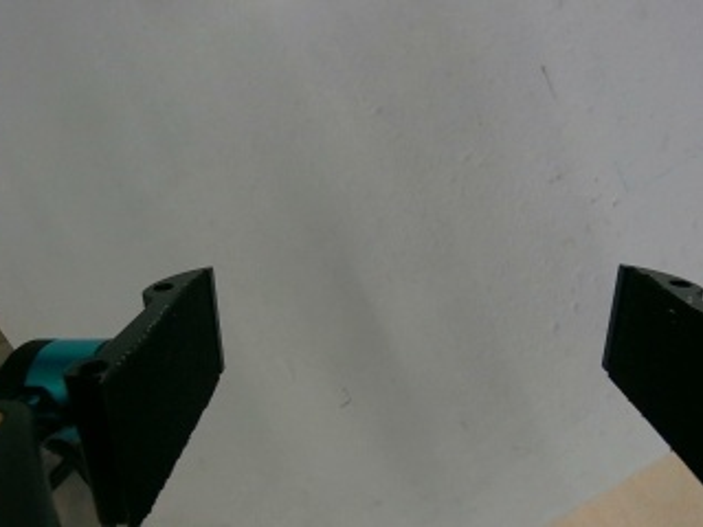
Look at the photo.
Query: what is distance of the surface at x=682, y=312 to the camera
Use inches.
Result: 3.1 in
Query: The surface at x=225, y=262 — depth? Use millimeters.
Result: 189 mm
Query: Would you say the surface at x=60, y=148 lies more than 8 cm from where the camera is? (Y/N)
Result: Y
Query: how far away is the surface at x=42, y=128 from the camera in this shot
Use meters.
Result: 0.177 m
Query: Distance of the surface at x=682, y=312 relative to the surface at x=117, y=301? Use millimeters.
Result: 182 mm
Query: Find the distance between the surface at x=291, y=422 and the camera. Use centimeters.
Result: 20.0 cm
